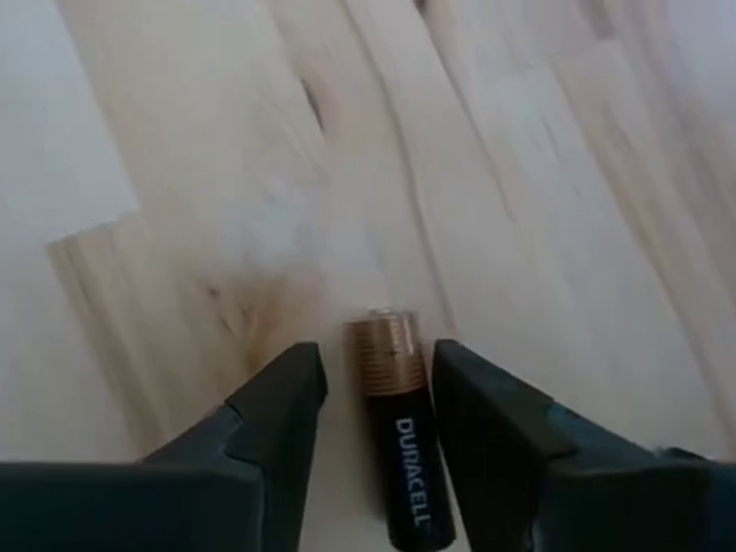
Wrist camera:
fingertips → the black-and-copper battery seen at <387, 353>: 20 millimetres.
